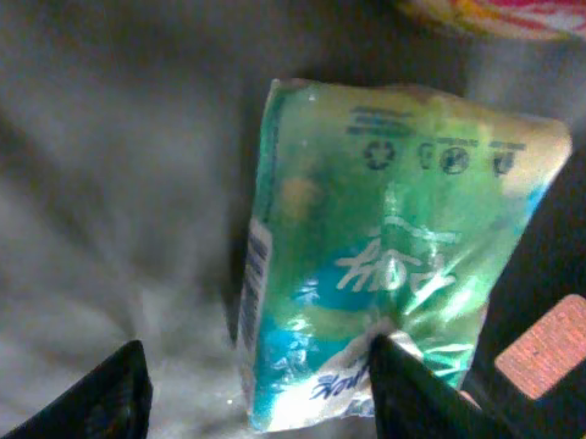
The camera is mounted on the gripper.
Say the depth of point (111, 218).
3.2 inches
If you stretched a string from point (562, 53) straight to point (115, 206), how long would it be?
4.2 inches
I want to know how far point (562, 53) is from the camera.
3.8 inches
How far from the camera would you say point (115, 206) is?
3.2 inches
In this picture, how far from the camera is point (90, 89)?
2.8 inches
